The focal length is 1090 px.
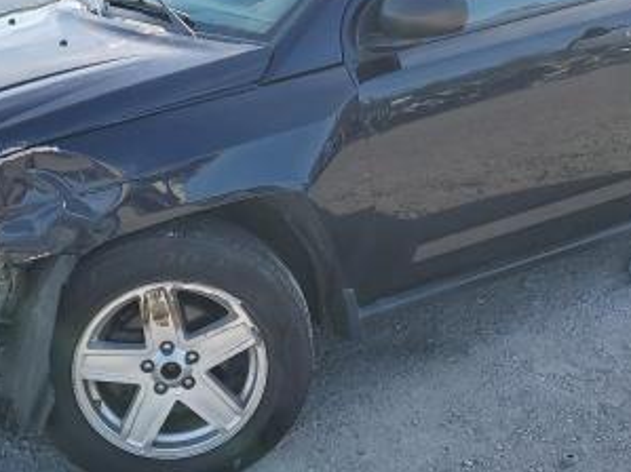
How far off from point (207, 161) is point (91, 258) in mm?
417

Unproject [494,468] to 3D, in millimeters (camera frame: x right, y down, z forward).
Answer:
(542, 698, 3340)

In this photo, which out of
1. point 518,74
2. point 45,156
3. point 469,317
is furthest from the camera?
point 469,317

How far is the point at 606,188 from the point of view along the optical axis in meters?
3.91

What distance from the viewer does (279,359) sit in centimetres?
330

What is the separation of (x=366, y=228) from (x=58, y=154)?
3.19 ft

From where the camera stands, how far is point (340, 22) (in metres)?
3.32

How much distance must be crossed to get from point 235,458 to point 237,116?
1.03 m

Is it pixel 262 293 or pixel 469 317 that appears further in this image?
pixel 469 317

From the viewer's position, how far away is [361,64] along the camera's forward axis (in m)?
3.32

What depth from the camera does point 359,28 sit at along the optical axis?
3316 millimetres

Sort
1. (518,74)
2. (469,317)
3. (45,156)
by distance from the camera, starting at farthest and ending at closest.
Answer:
(469,317)
(518,74)
(45,156)

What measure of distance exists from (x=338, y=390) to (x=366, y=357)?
26 cm

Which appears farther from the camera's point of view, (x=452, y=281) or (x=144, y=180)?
(x=452, y=281)

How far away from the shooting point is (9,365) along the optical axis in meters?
3.12

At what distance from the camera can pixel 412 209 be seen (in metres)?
3.46

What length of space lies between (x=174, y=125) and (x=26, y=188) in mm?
439

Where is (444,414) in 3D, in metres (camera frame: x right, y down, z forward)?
(0.43, 0.58, 3.65)

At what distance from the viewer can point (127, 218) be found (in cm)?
302

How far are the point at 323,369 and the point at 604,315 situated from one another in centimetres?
111

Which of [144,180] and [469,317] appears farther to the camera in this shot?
[469,317]

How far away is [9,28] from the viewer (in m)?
4.10

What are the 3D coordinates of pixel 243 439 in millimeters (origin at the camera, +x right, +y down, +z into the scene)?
(-213, 605, 3342)
